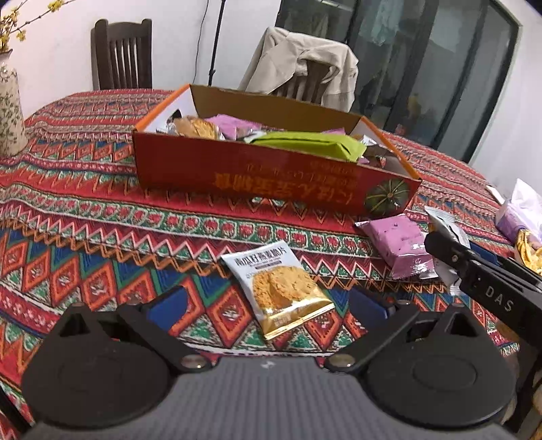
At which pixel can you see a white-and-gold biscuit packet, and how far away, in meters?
[281,288], 0.191 meters

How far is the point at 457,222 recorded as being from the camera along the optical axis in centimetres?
35.4

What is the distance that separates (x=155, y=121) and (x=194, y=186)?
9.5 cm

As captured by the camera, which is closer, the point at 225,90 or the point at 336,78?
the point at 225,90

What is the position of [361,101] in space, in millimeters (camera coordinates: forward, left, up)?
(2068, -868, 1172)

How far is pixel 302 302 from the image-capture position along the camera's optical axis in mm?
186

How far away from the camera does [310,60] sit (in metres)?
1.040

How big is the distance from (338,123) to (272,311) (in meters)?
0.381

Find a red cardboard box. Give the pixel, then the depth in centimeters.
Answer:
[271, 176], 25.4 centimeters

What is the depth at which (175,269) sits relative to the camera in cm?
19.4

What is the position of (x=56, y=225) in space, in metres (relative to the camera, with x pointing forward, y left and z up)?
(0.190, 0.216, 0.001)

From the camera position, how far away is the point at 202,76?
1491mm

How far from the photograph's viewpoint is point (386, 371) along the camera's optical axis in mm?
51

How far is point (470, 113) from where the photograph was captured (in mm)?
1794

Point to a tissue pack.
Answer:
(522, 210)

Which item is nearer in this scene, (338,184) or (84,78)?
(338,184)

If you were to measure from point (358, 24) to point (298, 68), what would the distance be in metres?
1.021

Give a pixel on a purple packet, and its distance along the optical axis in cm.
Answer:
[403,247], 23.1 cm

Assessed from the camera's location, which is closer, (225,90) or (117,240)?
(117,240)

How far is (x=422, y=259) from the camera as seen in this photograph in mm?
218

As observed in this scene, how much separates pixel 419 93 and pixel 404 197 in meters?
2.224
